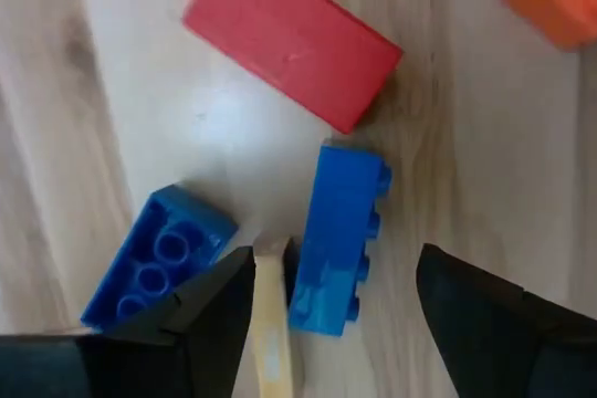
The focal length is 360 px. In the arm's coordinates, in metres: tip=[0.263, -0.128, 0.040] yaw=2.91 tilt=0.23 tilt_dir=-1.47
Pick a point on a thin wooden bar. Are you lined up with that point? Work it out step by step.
Thin wooden bar: pixel (271, 320)
Going straight down, the gripper lands at: (333, 258)
Gap right in the picture ≈ -0.022 m
Gap up in the picture ≈ -0.027 m
Picture right, in the arm's axes = (cos(yaw), sin(yaw)) = (cos(2.91), sin(2.91)) = (-0.973, 0.230)
Picture up, in the arm's axes = (-sin(yaw), cos(yaw)) = (-0.230, -0.973)
Move = gap right * picture right + gap up * picture up = -0.022 * (-0.973, 0.230) + (-0.027) * (-0.230, -0.973) = (0.028, 0.021) m
Target = tip + move = (0.263, -0.128) + (0.028, 0.021) = (0.291, -0.107) m
Distance to move = sqrt(0.028^2 + 0.021^2) = 0.035 m
Lined up (within 0.02 m)? 0.035 >= 0.02, so no
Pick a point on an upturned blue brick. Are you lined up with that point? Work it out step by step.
Upturned blue brick: pixel (160, 271)
Going straight down, the gripper lands at: (333, 258)
Gap right in the picture ≈ -0.063 m
Gap up in the picture ≈ -0.010 m
Picture right, in the arm's axes = (cos(yaw), sin(yaw)) = (cos(2.91), sin(2.91)) = (-0.973, 0.230)
Picture up, in the arm's axes = (-sin(yaw), cos(yaw)) = (-0.230, -0.973)
Move = gap right * picture right + gap up * picture up = -0.063 * (-0.973, 0.230) + (-0.010) * (-0.230, -0.973) = (0.064, -0.005) m
Target = tip + move = (0.263, -0.128) + (0.064, -0.005) = (0.327, -0.133) m
Distance to move = sqrt(0.064^2 + (-0.005)^2) = 0.064 m
Lined up (within 0.02 m)? 0.064 >= 0.02, so no
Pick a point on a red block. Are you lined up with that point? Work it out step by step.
Red block: pixel (291, 56)
Going straight down, the gripper lands at: (333, 258)
Gap right in the picture ≈ -0.013 m
Gap up in the picture ≈ 0.062 m
Picture right, in the arm's axes = (cos(yaw), sin(yaw)) = (cos(2.91), sin(2.91)) = (-0.973, 0.230)
Picture up, in the arm's axes = (-sin(yaw), cos(yaw)) = (-0.230, -0.973)
Move = gap right * picture right + gap up * picture up = -0.013 * (-0.973, 0.230) + 0.062 * (-0.230, -0.973) = (-0.002, -0.063) m
Target = tip + move = (0.263, -0.128) + (-0.002, -0.063) = (0.261, -0.191) m
Distance to move = sqrt((-0.002)^2 + (-0.063)^2) = 0.063 m
Lined up (within 0.02 m)? 0.063 >= 0.02, so no
